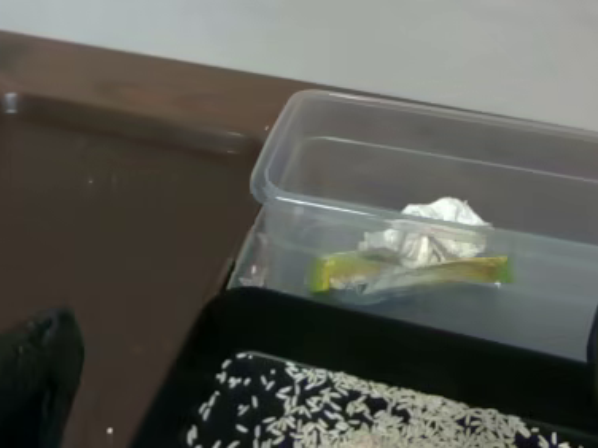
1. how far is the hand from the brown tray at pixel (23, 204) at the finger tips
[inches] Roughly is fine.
14 inches
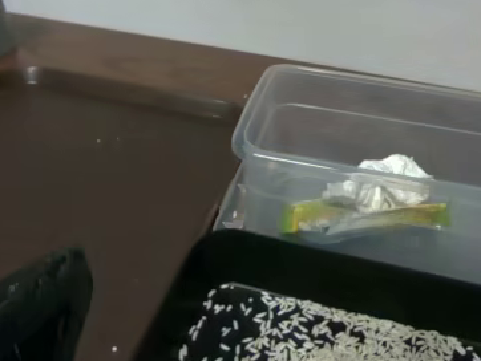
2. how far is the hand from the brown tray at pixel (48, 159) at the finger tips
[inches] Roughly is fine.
14 inches
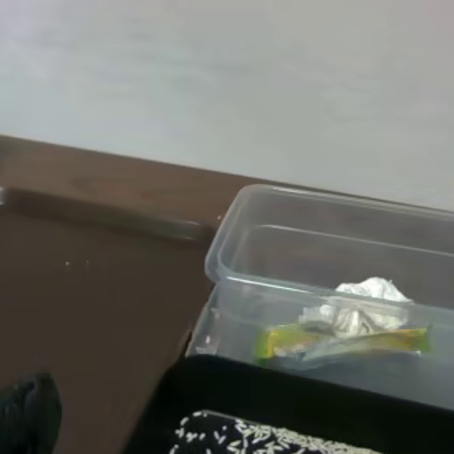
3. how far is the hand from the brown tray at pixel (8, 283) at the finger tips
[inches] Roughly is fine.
14 inches
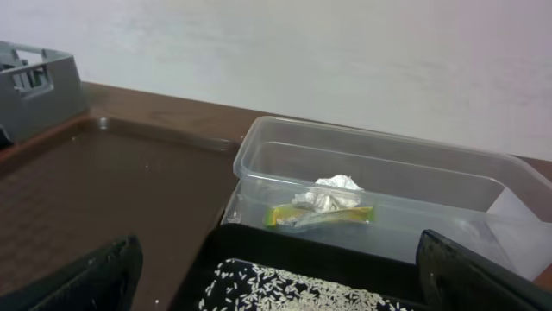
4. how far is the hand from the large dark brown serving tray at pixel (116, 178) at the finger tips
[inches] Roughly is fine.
14 inches
